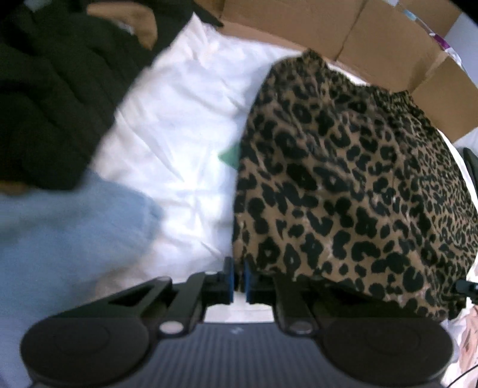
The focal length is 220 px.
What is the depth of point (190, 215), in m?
0.168
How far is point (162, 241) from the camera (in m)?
0.155
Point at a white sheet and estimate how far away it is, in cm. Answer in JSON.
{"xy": [179, 143], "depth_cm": 18.8}
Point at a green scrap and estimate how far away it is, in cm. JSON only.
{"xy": [230, 155], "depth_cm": 19.6}
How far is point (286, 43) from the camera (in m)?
0.353
